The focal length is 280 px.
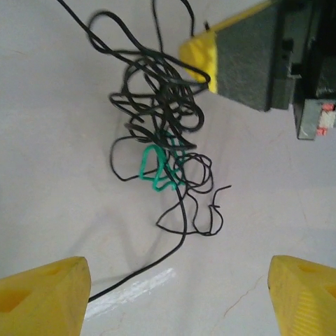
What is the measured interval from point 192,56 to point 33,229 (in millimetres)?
146

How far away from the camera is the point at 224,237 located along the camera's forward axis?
0.858 ft

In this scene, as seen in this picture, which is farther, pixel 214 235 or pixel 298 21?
pixel 214 235

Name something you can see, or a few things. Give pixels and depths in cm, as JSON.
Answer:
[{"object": "white table", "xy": [34, 140], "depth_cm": 17.6}]

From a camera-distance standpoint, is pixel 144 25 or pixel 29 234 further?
pixel 144 25

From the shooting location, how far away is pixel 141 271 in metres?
0.209

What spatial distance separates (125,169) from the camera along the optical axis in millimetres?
210

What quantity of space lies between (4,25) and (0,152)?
8.0 cm

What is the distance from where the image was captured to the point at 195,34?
0.867 feet

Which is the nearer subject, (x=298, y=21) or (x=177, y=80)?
(x=298, y=21)

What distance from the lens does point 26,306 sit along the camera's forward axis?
64 millimetres

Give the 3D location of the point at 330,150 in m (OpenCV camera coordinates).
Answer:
(0.243, -0.027, 0.401)

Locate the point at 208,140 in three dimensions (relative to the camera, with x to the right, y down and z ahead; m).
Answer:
(0.039, -0.026, 0.262)

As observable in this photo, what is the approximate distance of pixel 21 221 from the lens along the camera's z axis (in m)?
0.167

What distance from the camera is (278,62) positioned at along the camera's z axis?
0.152 meters

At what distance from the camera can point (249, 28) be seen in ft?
0.471

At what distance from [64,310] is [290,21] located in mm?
160

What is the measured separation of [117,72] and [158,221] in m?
0.120
